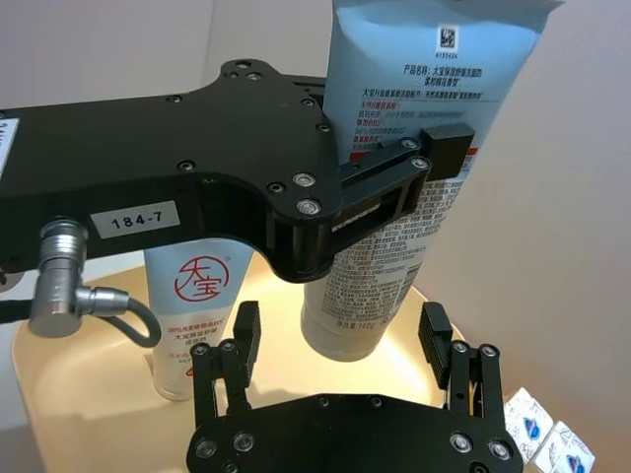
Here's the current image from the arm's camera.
Q1. Compare the spot at pixel (447,244) with the spot at pixel (407,189): which one is closer to the camera? Return JSON.
A1. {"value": "spot at pixel (407,189)"}

Q2. Compare the spot at pixel (170,263) with the spot at pixel (517,231): which one is closer to the camera? Return JSON.
A2. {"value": "spot at pixel (170,263)"}

Q3. Compare the spot at pixel (398,444) with the spot at pixel (612,422): which one is closer to the camera? Return JSON.
A3. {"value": "spot at pixel (398,444)"}

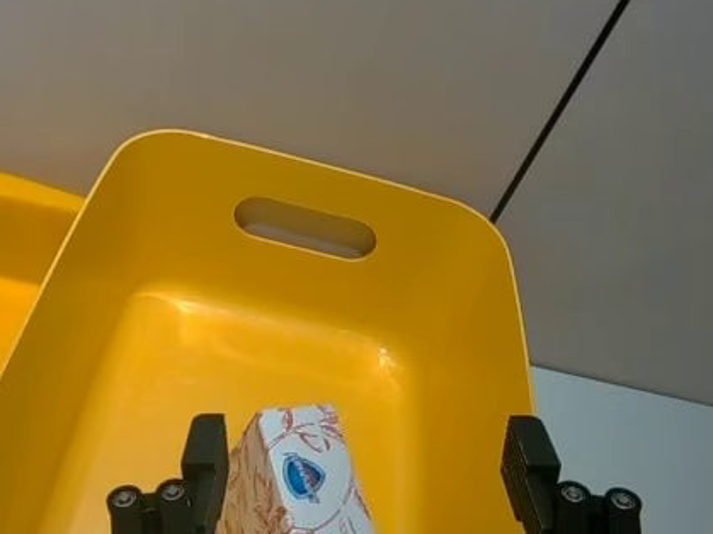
Q4. Compare the spot at pixel (472,133) with the spot at pixel (366,264): which one is closer to the camera? Return JSON.
A4. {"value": "spot at pixel (472,133)"}

Q5. Compare the spot at pixel (577,182) with the spot at pixel (307,344): which one is closer to the camera? Return JSON.
A5. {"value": "spot at pixel (577,182)"}

